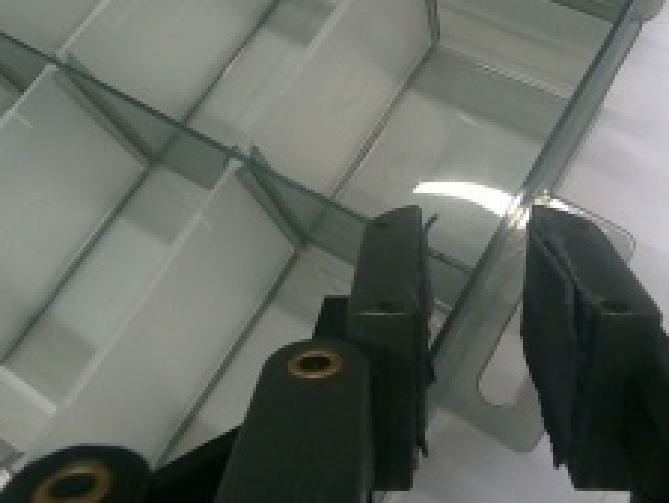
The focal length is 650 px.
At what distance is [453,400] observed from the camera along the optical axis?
133mm

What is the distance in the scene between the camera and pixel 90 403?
11.3cm

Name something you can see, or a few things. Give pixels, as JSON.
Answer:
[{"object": "thin clear wall", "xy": [506, 284]}]

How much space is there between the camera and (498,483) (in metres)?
0.13

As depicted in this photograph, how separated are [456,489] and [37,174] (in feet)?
0.36

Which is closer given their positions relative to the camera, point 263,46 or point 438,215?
point 438,215

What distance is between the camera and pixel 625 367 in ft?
0.23

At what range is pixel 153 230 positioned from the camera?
167mm

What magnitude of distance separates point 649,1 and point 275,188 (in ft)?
0.35

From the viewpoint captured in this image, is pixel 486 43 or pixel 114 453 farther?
pixel 486 43

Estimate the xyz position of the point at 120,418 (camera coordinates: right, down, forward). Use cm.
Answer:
(-3.8, 3.0, 12.3)

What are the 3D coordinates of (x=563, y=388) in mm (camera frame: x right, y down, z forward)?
(29, 17, 78)

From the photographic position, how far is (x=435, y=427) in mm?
133

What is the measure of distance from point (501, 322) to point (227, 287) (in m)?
0.06

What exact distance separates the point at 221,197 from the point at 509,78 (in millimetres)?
82

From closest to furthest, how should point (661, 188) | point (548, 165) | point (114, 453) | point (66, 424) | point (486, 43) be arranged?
point (114, 453)
point (548, 165)
point (66, 424)
point (661, 188)
point (486, 43)

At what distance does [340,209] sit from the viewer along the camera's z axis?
0.329 ft

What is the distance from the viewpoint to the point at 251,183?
0.12 m
